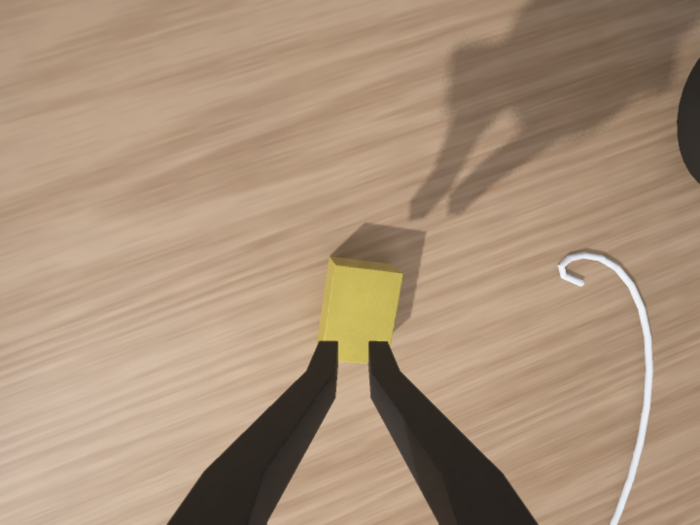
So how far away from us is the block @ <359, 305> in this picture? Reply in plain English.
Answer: Measured from the camera, the block @ <359, 305> is 6.5 inches away.
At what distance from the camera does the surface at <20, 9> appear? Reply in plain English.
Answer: Seen from the camera, the surface at <20, 9> lies at a depth of 5.7 inches.
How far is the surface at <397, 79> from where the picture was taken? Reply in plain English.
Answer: From the lens, the surface at <397, 79> is about 6.8 inches away.
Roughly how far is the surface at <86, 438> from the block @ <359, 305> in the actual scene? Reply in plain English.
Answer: In the real scene, the surface at <86, 438> and the block @ <359, 305> are separated by 5.7 inches, point to point.
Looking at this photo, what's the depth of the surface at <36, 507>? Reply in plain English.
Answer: The distance from the camera to the surface at <36, 507> is 7.1 inches.
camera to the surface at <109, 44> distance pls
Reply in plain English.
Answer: The camera is separated from the surface at <109, 44> by 6.0 inches.
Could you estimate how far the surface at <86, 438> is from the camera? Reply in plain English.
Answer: Measured from the camera, the surface at <86, 438> is 7.0 inches away.
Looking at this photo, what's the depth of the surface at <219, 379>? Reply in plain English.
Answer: In camera coordinates, the surface at <219, 379> has a depth of 7.2 inches.
